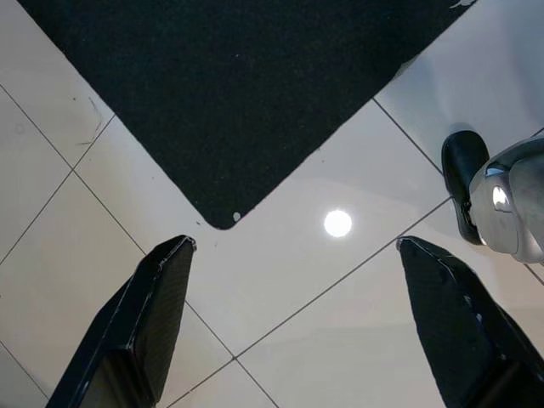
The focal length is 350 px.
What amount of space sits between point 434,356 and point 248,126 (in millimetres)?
605

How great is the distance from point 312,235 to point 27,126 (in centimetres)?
73.3

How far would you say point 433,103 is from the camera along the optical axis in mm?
592

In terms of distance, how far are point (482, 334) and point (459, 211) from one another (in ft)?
1.948

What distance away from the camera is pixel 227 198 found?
69.9cm

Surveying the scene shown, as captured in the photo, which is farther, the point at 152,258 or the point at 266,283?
the point at 266,283

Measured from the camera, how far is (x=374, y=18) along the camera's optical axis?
1.889ft

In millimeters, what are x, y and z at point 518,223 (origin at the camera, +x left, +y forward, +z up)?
(-202, 286, -18)

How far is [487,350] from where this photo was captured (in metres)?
0.067

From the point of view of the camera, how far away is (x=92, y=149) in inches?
30.71

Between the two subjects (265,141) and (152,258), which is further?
(265,141)

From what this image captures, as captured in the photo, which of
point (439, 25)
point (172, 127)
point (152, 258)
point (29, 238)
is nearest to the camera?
point (152, 258)

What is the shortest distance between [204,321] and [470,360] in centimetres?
76.9

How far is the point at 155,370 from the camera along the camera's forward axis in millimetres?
76

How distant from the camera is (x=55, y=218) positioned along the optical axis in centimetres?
85.7

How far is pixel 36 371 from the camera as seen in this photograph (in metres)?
0.899

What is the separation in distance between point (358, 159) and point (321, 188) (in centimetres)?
8.5

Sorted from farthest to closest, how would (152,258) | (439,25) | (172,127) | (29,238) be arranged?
(29,238)
(172,127)
(439,25)
(152,258)

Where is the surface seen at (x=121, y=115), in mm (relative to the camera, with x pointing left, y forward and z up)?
(320, 724, 183)

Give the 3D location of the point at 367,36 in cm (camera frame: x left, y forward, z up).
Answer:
(-15.7, 58.3, 27.9)

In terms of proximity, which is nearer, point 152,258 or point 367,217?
point 152,258

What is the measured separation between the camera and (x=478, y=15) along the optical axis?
55.0 centimetres

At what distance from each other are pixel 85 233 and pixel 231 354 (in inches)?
17.72
